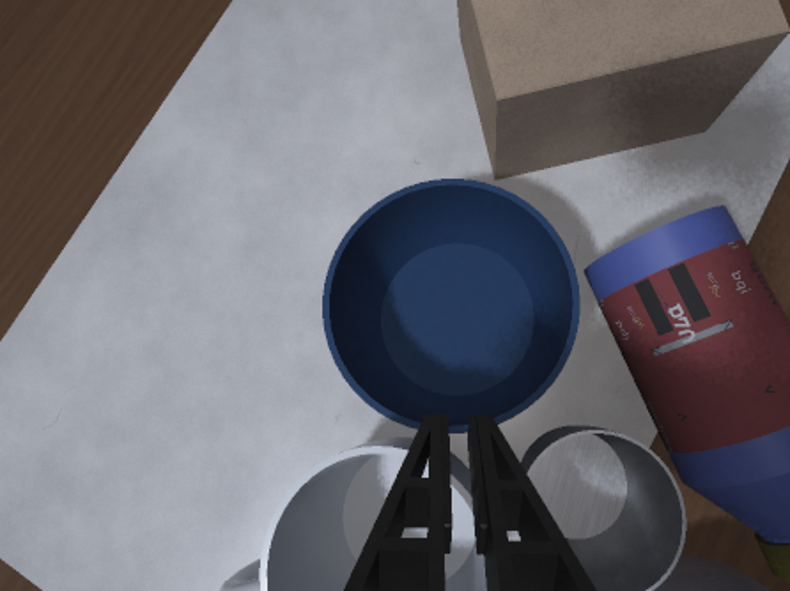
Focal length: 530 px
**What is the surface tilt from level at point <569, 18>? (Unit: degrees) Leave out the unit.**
0

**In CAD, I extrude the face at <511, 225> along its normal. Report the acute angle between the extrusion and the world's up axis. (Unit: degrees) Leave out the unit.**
81

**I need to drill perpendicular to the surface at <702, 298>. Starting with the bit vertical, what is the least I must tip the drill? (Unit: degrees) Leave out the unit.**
9

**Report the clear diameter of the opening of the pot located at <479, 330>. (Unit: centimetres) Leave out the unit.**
10

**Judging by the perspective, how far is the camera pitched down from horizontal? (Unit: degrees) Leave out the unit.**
76

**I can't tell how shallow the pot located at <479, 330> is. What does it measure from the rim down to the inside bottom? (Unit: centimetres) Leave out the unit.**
5

